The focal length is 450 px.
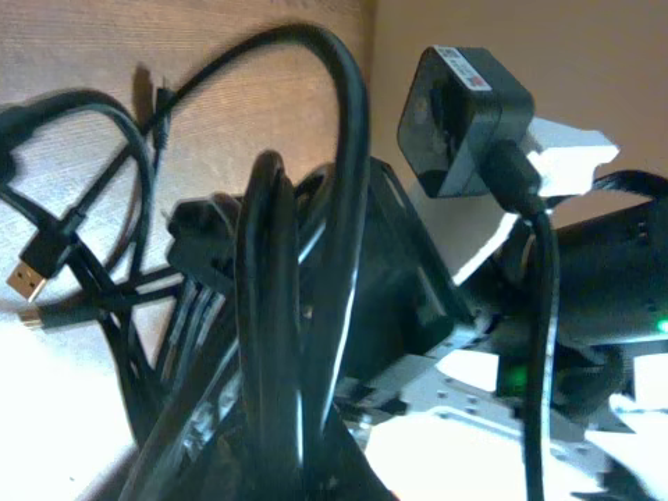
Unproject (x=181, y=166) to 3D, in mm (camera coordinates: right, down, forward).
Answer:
(-113, -62, 326)

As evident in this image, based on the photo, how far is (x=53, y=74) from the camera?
0.691 feet

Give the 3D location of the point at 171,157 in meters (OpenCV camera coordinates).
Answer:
(-0.116, -0.066, 0.313)

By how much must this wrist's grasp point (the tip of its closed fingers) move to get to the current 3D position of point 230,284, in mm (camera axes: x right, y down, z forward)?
(-28, -21, 68)

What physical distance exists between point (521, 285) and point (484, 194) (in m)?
0.08

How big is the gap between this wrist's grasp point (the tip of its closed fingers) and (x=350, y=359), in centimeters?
9.0

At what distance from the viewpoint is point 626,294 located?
196mm

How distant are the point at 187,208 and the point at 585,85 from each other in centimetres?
74.8

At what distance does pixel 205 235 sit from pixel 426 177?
0.278 ft

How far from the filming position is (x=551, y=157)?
0.15 meters

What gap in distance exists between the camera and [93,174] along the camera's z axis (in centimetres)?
24.6

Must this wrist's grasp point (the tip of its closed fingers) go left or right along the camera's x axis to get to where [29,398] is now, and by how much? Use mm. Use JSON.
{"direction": "left", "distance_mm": 154}

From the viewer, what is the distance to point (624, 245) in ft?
0.65

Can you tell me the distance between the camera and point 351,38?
2.257 feet

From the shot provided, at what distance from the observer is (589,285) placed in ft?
0.67

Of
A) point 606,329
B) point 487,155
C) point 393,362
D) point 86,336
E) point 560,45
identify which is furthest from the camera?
point 560,45

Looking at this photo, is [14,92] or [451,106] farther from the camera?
[14,92]

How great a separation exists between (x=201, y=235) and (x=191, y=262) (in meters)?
0.01

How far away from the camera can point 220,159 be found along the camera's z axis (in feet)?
1.24

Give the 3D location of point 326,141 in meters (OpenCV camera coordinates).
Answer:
(-0.012, -0.157, 0.652)

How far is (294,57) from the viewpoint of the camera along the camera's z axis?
1.613 ft

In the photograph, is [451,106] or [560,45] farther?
[560,45]

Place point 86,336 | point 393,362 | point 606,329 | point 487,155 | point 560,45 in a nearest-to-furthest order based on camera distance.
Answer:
1. point 487,155
2. point 393,362
3. point 606,329
4. point 86,336
5. point 560,45

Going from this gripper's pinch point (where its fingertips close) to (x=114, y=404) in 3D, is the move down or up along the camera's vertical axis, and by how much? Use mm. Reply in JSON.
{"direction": "down", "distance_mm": 72}

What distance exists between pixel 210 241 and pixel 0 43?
0.446ft

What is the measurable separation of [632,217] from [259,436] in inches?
7.90

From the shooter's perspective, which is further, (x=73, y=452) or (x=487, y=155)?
(x=73, y=452)
